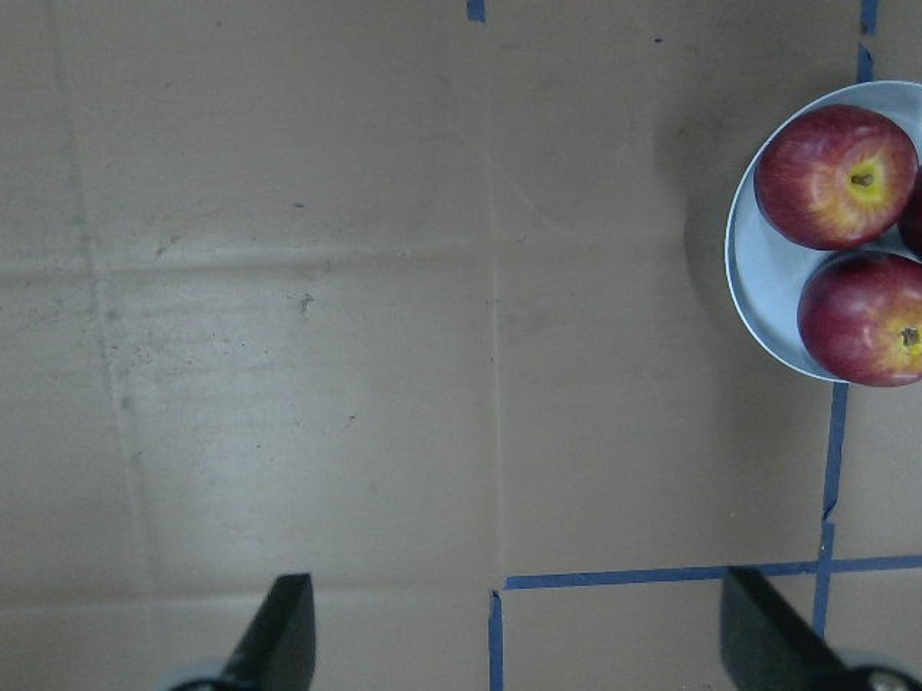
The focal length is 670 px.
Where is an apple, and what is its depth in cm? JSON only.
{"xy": [833, 180], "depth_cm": 34.7}
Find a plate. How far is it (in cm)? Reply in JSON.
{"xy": [770, 269], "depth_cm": 42.0}
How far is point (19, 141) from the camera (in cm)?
39.9
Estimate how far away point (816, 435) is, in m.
0.452
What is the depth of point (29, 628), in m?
0.467
